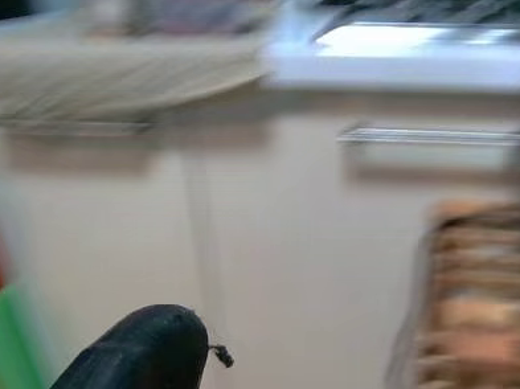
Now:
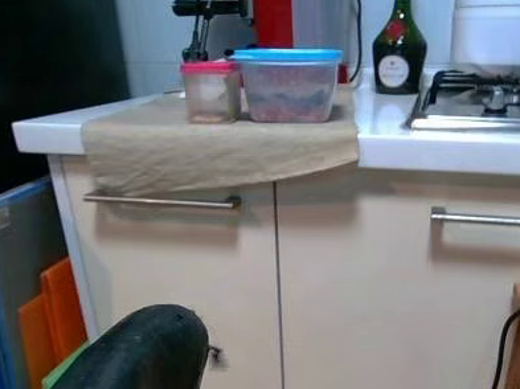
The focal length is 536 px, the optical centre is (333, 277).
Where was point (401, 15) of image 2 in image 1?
out of view
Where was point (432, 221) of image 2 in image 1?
[349, 141]
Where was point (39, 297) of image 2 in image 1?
out of view
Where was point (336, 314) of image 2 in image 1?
[261, 239]
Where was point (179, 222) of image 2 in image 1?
[87, 150]
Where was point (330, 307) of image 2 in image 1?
[254, 233]
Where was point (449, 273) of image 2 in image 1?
[370, 193]
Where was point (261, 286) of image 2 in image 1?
[182, 214]
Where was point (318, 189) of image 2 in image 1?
[231, 110]
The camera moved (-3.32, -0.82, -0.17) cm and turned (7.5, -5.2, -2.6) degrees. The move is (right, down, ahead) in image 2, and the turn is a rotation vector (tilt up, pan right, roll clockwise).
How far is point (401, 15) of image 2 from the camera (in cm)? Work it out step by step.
In image 1: out of view, so can't triangulate
Estimated depth ≈ 94.7 cm
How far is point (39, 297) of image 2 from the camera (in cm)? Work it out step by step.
In image 1: out of view, so can't triangulate
Estimated depth ≈ 72.4 cm
